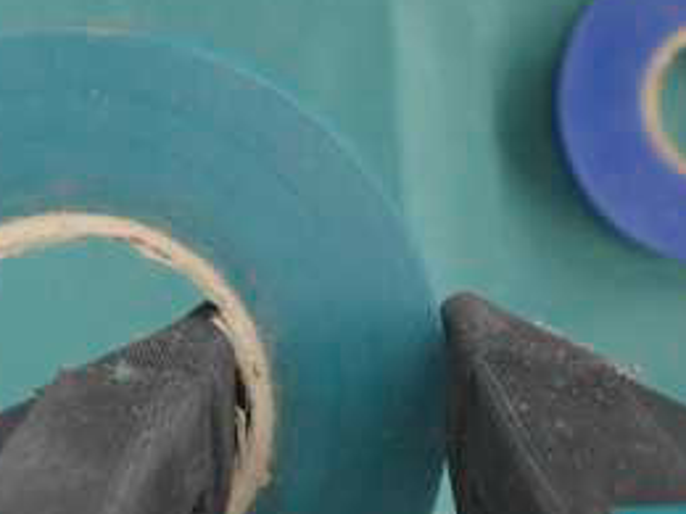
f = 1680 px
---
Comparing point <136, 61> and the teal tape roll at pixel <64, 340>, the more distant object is the teal tape roll at pixel <64, 340>.
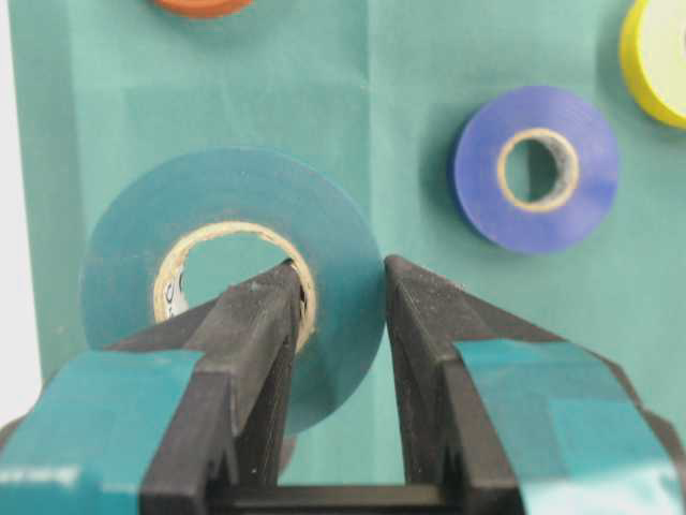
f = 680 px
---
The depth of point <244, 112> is 31.8 centimetres.
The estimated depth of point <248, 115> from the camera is 31.9 centimetres.
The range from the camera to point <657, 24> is 30.8 centimetres.
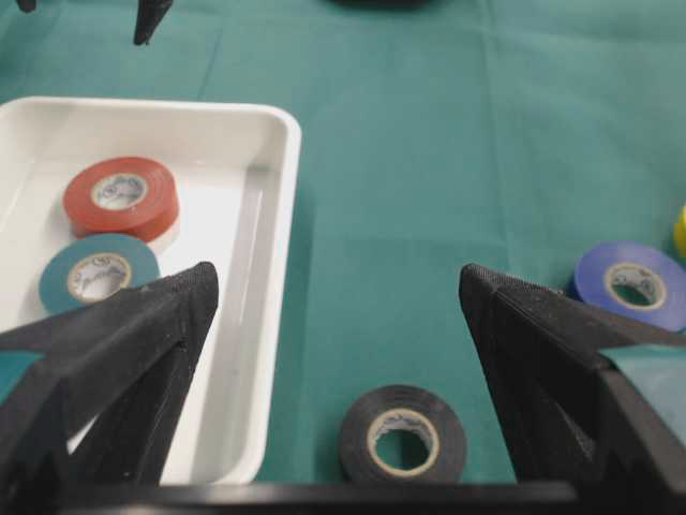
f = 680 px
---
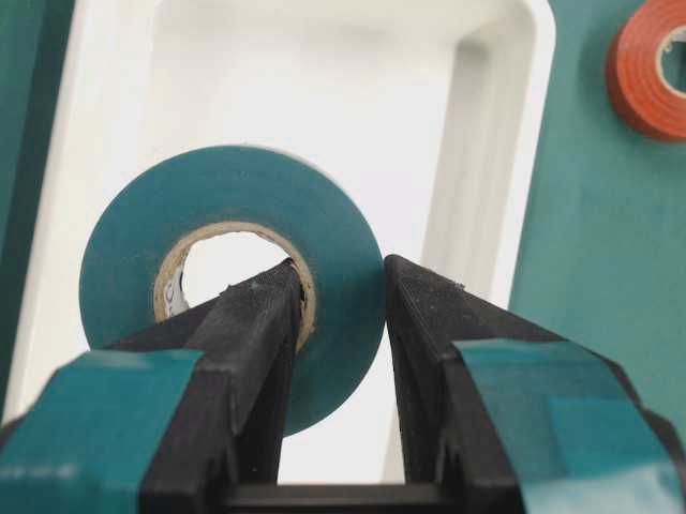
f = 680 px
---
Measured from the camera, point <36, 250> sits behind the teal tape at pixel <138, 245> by 18.5 centimetres.
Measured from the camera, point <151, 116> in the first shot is 13.1 centimetres away.
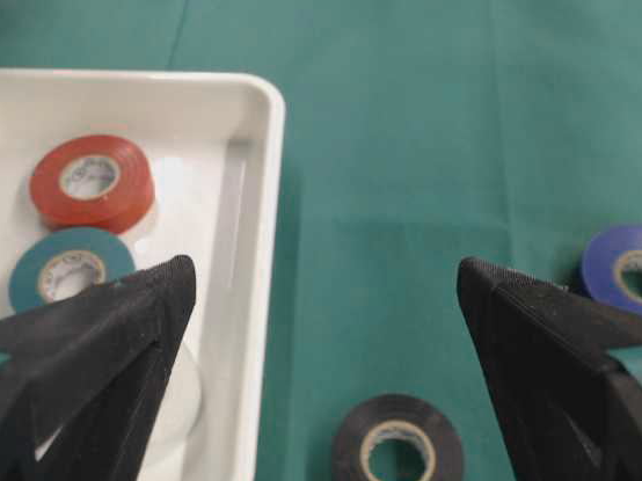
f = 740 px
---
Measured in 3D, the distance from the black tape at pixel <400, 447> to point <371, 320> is 7.8 centimetres.
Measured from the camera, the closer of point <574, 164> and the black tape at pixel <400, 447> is the black tape at pixel <400, 447>.
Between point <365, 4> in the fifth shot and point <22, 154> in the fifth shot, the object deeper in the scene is point <365, 4> in the fifth shot.
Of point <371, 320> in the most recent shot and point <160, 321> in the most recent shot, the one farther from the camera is point <371, 320> in the most recent shot.
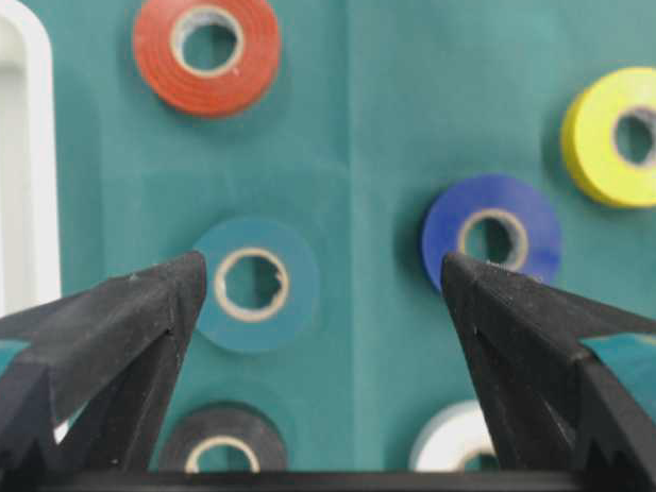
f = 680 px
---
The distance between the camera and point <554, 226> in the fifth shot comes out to 47.6 centimetres.
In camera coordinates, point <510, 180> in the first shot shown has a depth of 40.8 centimetres.
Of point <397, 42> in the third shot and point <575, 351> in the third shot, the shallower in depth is point <575, 351> in the third shot.
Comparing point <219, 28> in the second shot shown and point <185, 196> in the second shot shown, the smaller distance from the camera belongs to point <185, 196> in the second shot shown.
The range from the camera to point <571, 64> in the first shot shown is 39.1 centimetres.
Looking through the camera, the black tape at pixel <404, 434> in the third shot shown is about 38.1 centimetres away.
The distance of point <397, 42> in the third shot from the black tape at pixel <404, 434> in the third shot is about 38.8 centimetres.
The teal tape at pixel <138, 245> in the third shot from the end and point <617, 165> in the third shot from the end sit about 29.3 centimetres from each other.
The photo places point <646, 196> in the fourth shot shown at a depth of 35.4 centimetres.
